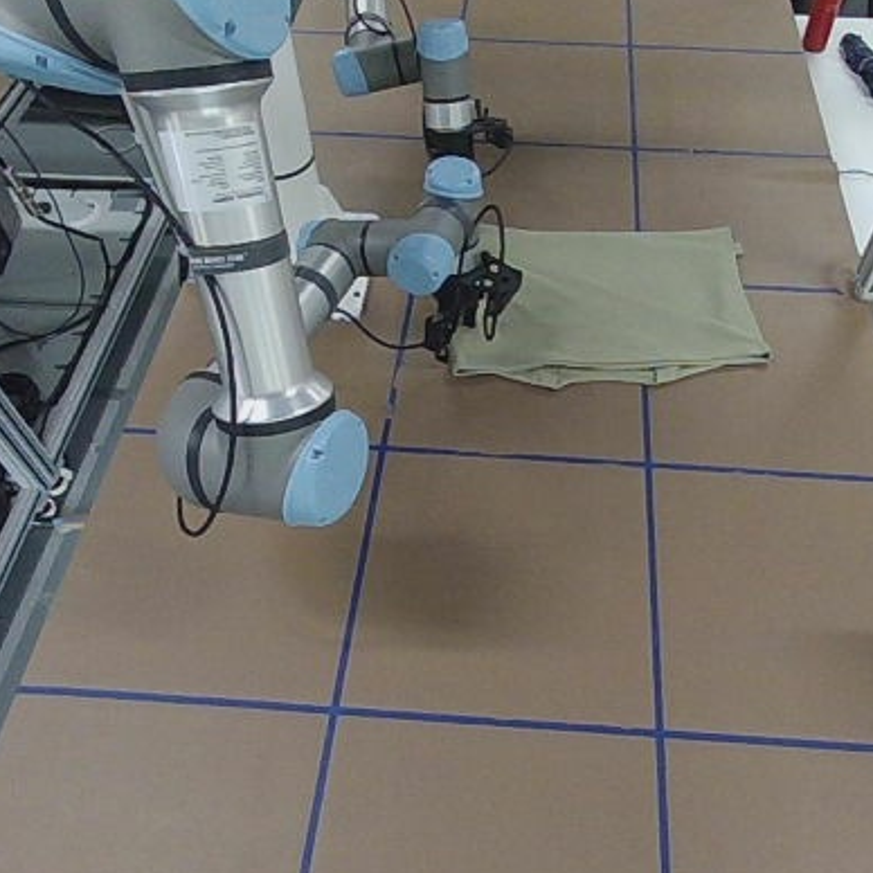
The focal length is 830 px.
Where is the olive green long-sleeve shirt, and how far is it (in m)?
(590, 304), 1.425 m
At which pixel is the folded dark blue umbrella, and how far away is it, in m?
(858, 55), 2.036 m
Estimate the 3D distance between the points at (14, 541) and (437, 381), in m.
1.307
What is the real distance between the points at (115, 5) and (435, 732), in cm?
79.1
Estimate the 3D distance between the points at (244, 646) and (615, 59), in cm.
154.6
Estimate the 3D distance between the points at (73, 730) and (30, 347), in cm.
170.5
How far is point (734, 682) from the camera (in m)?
1.041
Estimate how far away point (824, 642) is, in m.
1.076
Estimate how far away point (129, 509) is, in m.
1.188
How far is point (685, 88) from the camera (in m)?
1.830
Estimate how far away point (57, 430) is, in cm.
217.4
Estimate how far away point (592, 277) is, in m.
1.456
